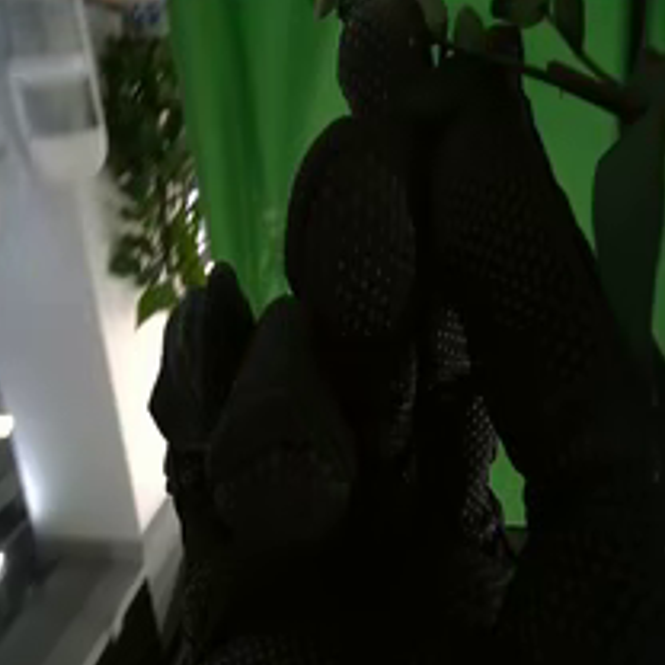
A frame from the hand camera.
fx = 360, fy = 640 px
what depth is the point at (142, 27) at
[feet]
Answer: 8.1 ft
what depth is the point at (78, 295) at
[feet]
Answer: 8.5 ft
what depth is the point at (148, 260) at
[feet]
Answer: 9.2 ft
what depth is the point at (30, 545) at
[feet]
Answer: 10.6 ft
what depth is the point at (263, 145) at
[feet]
Answer: 4.0 ft
what depth is the point at (30, 119) at
[feet]
Answer: 7.3 ft
Estimate the real-world distance between the point at (142, 27) and the point at (78, 295). [feet]
Answer: 3.8 ft
